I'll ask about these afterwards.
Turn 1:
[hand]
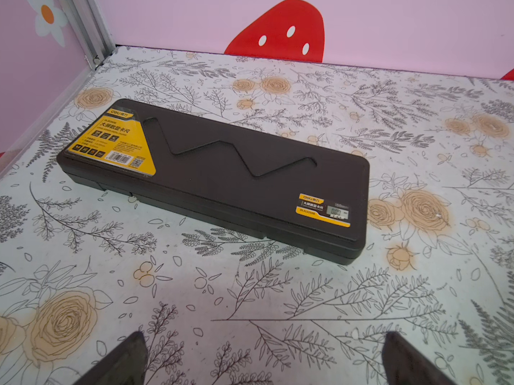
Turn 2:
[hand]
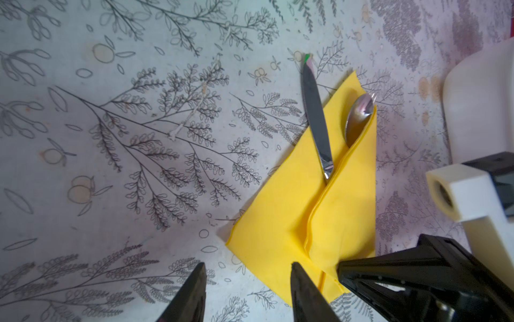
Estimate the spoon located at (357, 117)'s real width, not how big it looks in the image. 20 millimeters
